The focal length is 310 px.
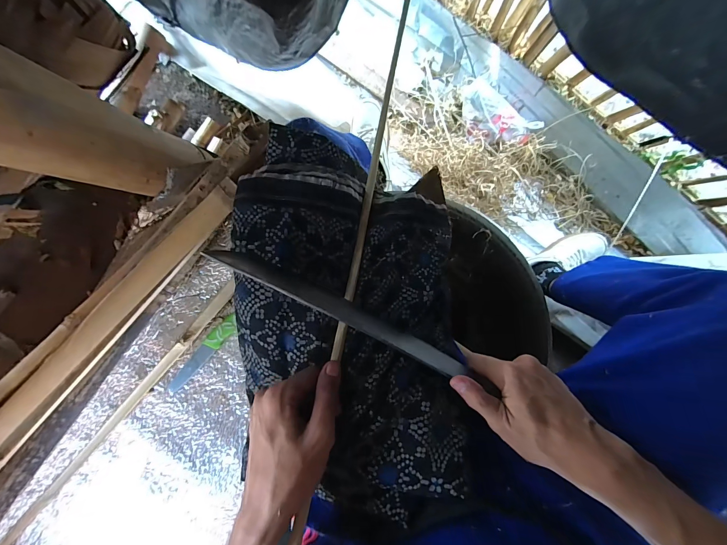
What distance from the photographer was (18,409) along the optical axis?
387 millimetres

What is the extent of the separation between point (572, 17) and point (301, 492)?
660 mm

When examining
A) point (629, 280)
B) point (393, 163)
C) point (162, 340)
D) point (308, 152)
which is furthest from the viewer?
point (393, 163)

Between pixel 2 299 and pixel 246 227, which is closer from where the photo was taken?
pixel 246 227

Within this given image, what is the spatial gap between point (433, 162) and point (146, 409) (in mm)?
843

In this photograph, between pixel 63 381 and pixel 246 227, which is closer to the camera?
pixel 246 227

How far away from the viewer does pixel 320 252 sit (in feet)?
0.98

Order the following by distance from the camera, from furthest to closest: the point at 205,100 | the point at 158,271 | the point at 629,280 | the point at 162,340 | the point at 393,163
the point at 205,100 > the point at 393,163 > the point at 629,280 > the point at 162,340 > the point at 158,271

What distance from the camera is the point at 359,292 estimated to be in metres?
0.31

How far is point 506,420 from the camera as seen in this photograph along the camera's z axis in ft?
0.88

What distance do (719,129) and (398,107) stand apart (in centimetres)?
67.9

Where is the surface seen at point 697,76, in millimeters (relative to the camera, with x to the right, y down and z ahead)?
(435, -256, 400)

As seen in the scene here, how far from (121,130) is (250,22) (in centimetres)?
53.2

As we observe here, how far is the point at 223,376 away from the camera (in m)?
0.43

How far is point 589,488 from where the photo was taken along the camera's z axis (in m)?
0.24

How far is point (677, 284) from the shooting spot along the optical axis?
0.44m

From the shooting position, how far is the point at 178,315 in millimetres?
421

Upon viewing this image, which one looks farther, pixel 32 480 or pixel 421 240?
pixel 32 480

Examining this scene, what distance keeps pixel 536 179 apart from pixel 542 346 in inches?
22.52

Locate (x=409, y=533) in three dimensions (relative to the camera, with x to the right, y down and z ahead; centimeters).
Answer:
(4.0, 22.5, 26.6)

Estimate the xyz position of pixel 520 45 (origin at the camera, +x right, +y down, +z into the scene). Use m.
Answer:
(0.465, -0.674, 0.913)

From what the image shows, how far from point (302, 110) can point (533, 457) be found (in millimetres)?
827

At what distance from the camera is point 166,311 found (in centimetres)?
41.5
